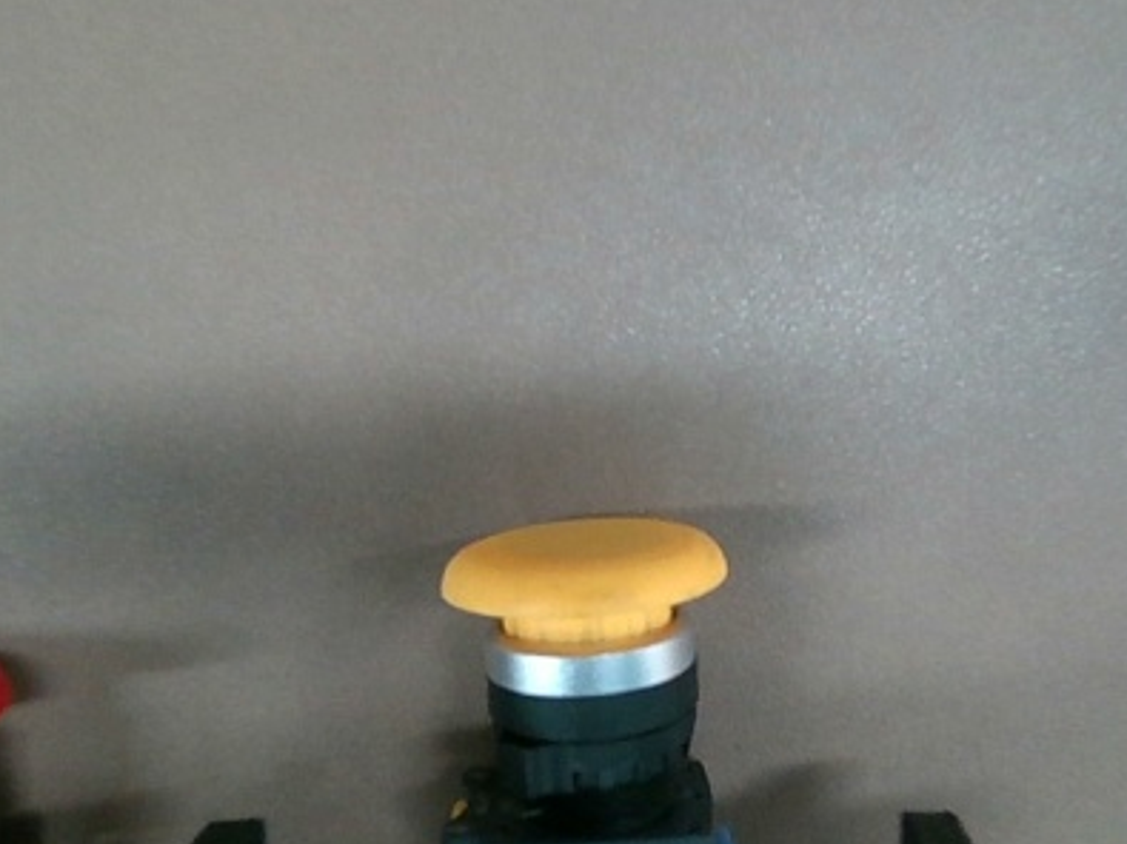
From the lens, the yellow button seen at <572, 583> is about 5.8in away.
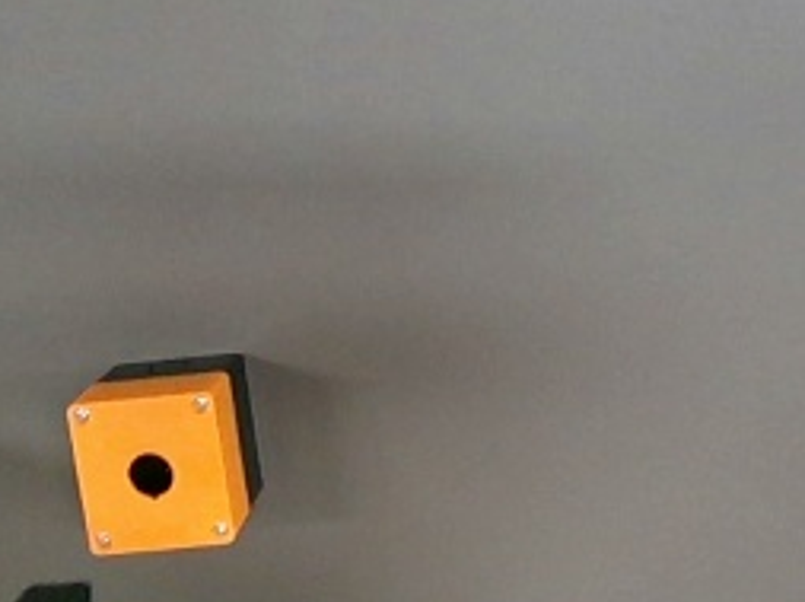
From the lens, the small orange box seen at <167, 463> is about 23.5in away.
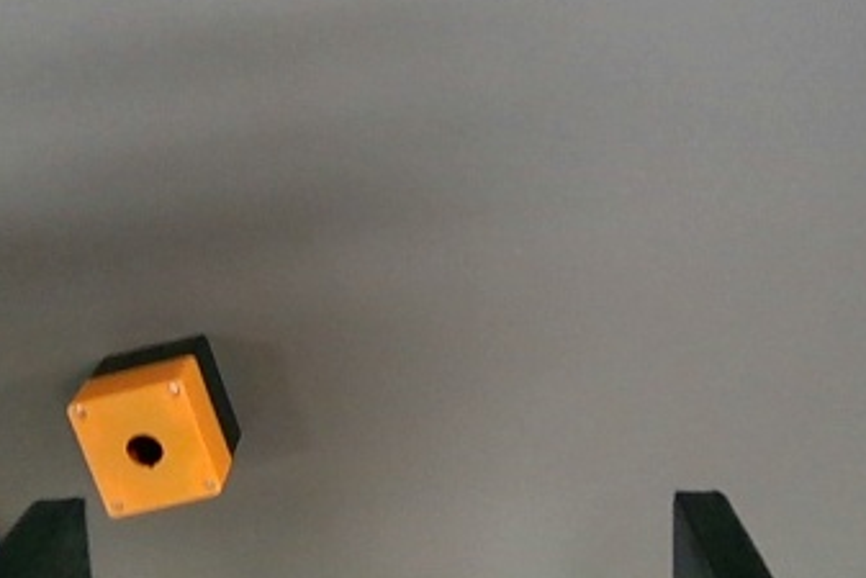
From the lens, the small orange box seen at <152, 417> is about 22.9in away.
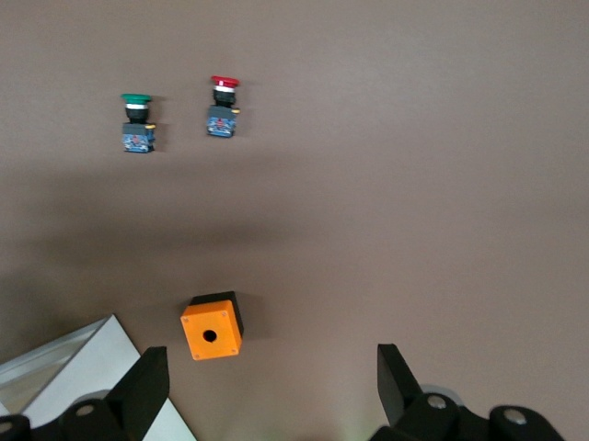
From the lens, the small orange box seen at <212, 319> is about 20.8in away.
